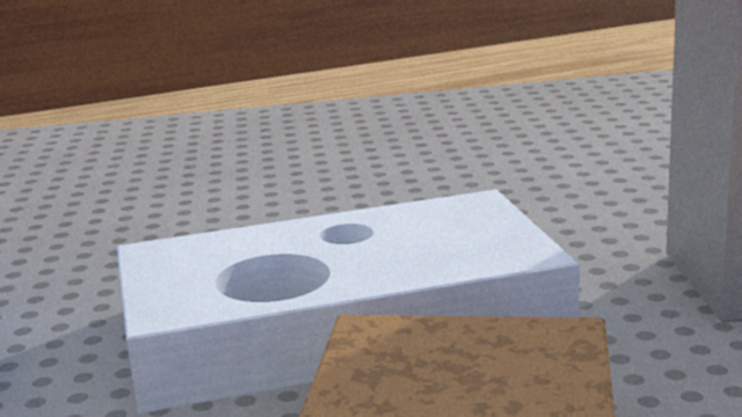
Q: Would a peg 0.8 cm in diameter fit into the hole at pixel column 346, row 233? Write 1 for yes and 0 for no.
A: 1
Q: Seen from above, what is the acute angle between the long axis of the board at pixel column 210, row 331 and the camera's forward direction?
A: 77°
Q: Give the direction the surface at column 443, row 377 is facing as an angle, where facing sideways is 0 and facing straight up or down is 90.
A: 90°
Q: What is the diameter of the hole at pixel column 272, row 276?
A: 2.8 cm
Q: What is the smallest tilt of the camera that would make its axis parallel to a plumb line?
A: 69°
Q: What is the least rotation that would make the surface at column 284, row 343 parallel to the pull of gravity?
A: 0°
